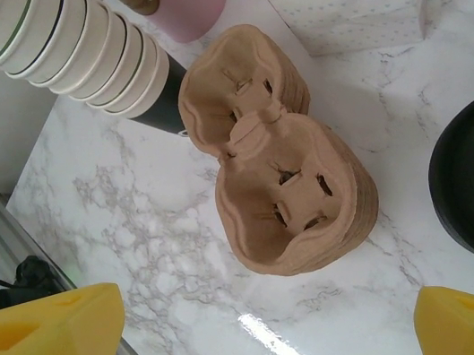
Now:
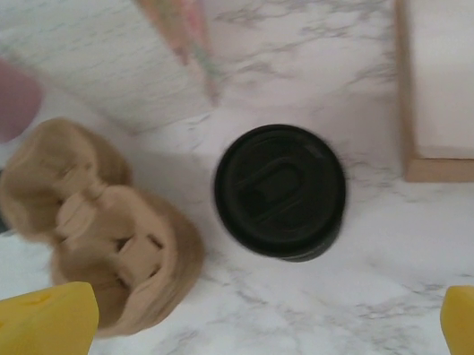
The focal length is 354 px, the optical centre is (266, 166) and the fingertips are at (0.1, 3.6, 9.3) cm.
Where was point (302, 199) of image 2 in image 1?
out of view
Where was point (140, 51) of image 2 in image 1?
out of view
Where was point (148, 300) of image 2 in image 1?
[312, 253]
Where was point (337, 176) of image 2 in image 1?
out of view
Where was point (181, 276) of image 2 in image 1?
[352, 237]
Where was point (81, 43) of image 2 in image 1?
out of view
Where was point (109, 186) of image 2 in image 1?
[289, 112]
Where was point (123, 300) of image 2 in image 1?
[280, 238]
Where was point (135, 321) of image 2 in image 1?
[294, 268]
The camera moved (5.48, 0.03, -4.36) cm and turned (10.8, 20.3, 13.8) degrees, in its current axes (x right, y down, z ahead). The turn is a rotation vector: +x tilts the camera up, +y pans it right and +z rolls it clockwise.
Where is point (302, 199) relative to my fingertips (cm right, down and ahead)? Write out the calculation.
Same point in image 1: out of view, so can't triangulate
Depth by eye ~ 21.7 cm
Right of the camera = (x - centre x) * depth / focal length = (302 - 266) * 21.7 / 354 = 2.2 cm
Down from the camera = (y - centre y) * depth / focal length = (199 - 166) * 21.7 / 354 = 2.0 cm
From the fingertips = (right, down, depth) - fingertips = (2.2, 2.0, 21.7) - (0.1, 3.6, 9.3) = (2.1, -1.6, 12.4) cm
If I closed now, would that point be between the fingertips? no
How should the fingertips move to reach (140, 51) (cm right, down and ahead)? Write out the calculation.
Same point in image 1: out of view, so can't triangulate
Depth by eye ~ 29.5 cm
Right of the camera = (x - centre x) * depth / focal length = (140 - 266) * 29.5 / 354 = -10.5 cm
Down from the camera = (y - centre y) * depth / focal length = (51 - 166) * 29.5 / 354 = -9.6 cm
From the fingertips = (right, down, depth) - fingertips = (-10.5, -9.6, 29.5) - (0.1, 3.6, 9.3) = (-10.6, -13.2, 20.2) cm
If I closed now, would that point be between the fingertips? no
